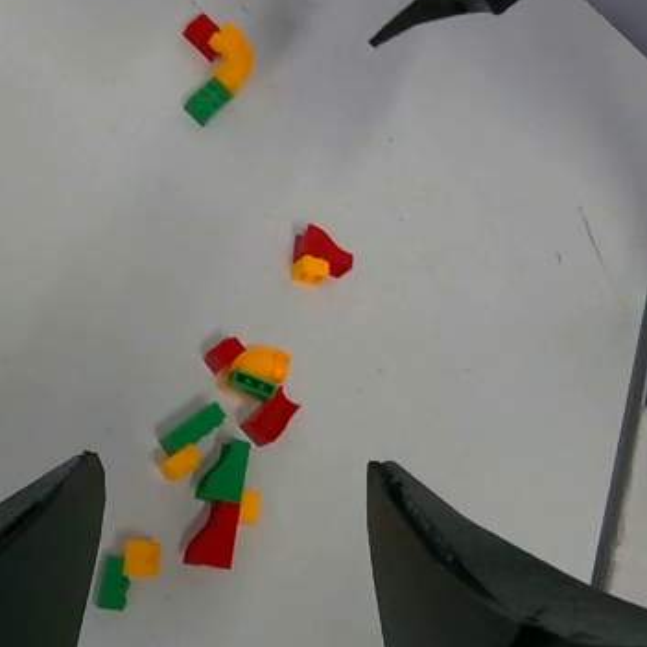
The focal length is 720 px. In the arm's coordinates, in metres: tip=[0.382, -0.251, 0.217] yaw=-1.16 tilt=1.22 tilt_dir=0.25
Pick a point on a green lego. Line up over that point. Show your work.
Green lego: at (223, 483)
Going straight down, the gripper lands at: (67, 549)
Offset right in the image ≈ 0.070 m
Offset up in the image ≈ 0.034 m
Image right, in the arm's axes = (cos(yaw), sin(yaw)) = (cos(-1.16), sin(-1.16)) = (0.399, -0.917)
Image up, in the arm's axes = (-sin(yaw), cos(yaw)) = (0.917, 0.399)
Move = offset right * image right + offset up * image up = 0.070 * (0.399, -0.917) + 0.034 * (0.917, 0.399) = (0.059, -0.051) m
Goal = tip + move = (0.382, -0.251) + (0.059, -0.051) = (0.441, -0.302) m
Distance to move = sqrt(0.059^2 + (-0.051)^2) = 0.078 m
Lined up before moving (within 0.02 m)? 0.078 >= 0.02, so no
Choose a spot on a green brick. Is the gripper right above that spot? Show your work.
Green brick: at (209, 419)
Going straight down, the gripper lands at: (67, 549)
Offset right in the image ≈ 0.061 m
Offset up in the image ≈ 0.065 m
Image right, in the arm's axes = (cos(yaw), sin(yaw)) = (cos(-1.16), sin(-1.16)) = (0.399, -0.917)
Image up, in the arm's axes = (-sin(yaw), cos(yaw)) = (0.917, 0.399)
Move = offset right * image right + offset up * image up = 0.061 * (0.399, -0.917) + 0.065 * (0.917, 0.399) = (0.084, -0.030) m
Goal = tip + move = (0.382, -0.251) + (0.084, -0.030) = (0.466, -0.281) m
Distance to move = sqrt(0.084^2 + (-0.030)^2) = 0.089 m
Lined up (within 0.02 m)? 0.089 >= 0.02, so no
